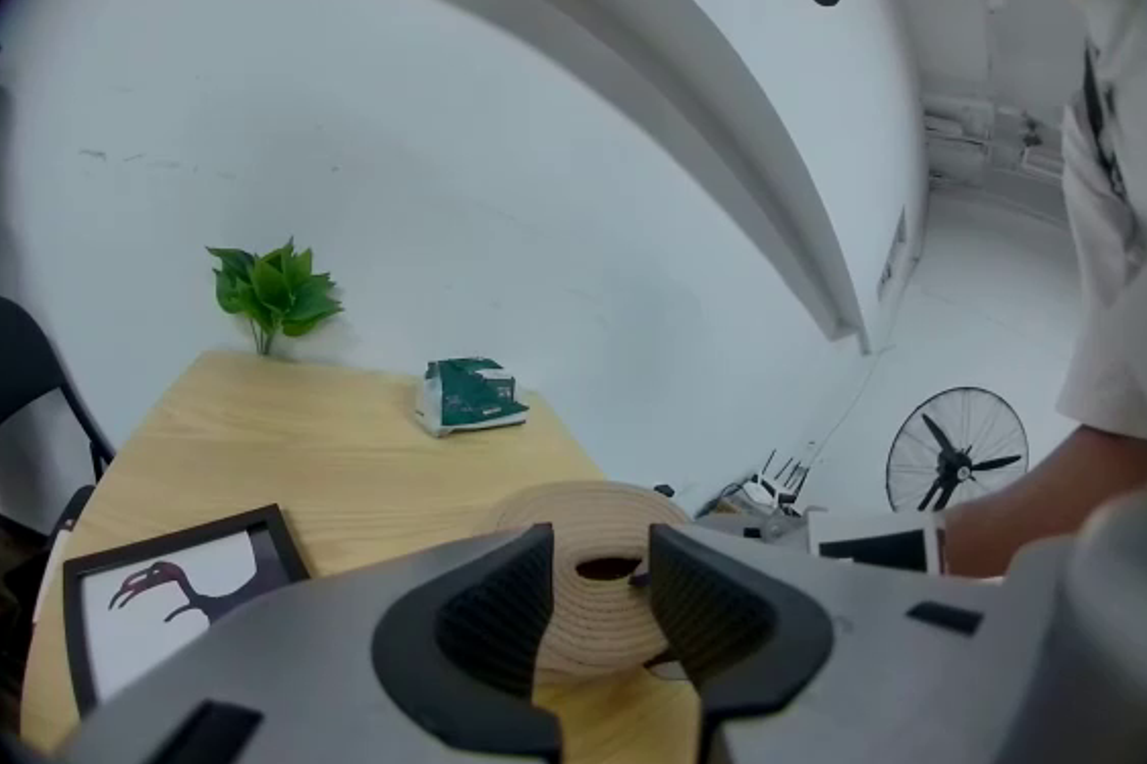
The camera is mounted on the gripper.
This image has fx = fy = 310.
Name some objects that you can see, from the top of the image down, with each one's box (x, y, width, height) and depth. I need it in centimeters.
green tissue pack: [416, 359, 112, 77], 38.9 cm
round woven hat: [477, 481, 212, 199], 17.7 cm

